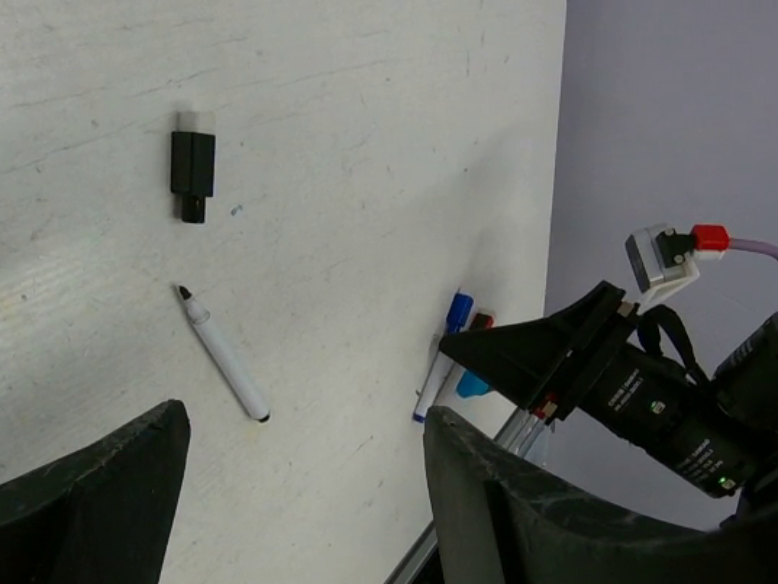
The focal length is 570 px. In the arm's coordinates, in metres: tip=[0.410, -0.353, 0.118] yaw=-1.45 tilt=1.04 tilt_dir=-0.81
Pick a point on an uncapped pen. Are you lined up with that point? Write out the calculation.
Uncapped pen: pixel (220, 355)
Where the gripper would land if lowered straight down: (87, 343)
Offset right in the picture ≈ 0.058 m
Offset up in the picture ≈ -0.020 m
Picture right, in the arm's axes = (cos(yaw), sin(yaw)) = (cos(-1.45), sin(-1.45)) = (0.121, -0.993)
Picture up, in the arm's axes = (-sin(yaw), cos(yaw)) = (0.993, 0.121)
Move = offset right * picture right + offset up * picture up = 0.058 * (0.121, -0.993) + (-0.020) * (0.993, 0.121) = (-0.013, -0.060) m
Target = tip + move = (0.410, -0.353) + (-0.013, -0.060) = (0.397, -0.413) m
Length of the move = sqrt((-0.013)^2 + (-0.060)^2) = 0.061 m
Lined up (within 0.02 m)? 0.061 >= 0.02, so no
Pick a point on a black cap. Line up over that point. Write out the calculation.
Black cap: pixel (191, 177)
Where the gripper would land if lowered straight down: (87, 343)
Offset right in the picture ≈ 0.042 m
Offset up in the picture ≈ 0.056 m
Picture right, in the arm's axes = (cos(yaw), sin(yaw)) = (cos(-1.45), sin(-1.45)) = (0.121, -0.993)
Picture up, in the arm's axes = (-sin(yaw), cos(yaw)) = (0.993, 0.121)
Move = offset right * picture right + offset up * picture up = 0.042 * (0.121, -0.993) + 0.056 * (0.993, 0.121) = (0.061, -0.035) m
Target = tip + move = (0.410, -0.353) + (0.061, -0.035) = (0.471, -0.388) m
Length of the move = sqrt(0.061^2 + (-0.035)^2) = 0.070 m
Lined up already (within 0.02 m)? 0.070 >= 0.02, so no
